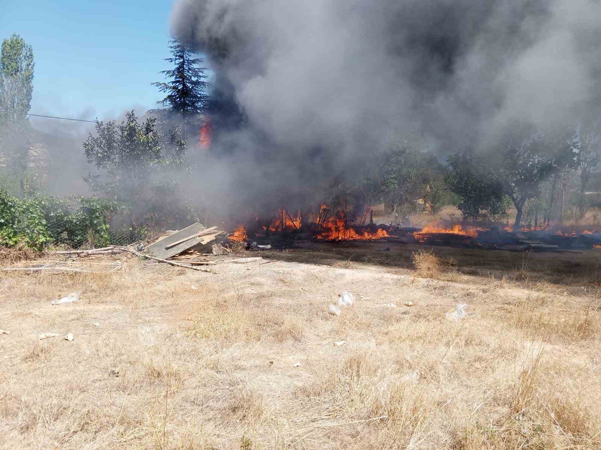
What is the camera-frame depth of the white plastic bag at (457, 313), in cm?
545.3
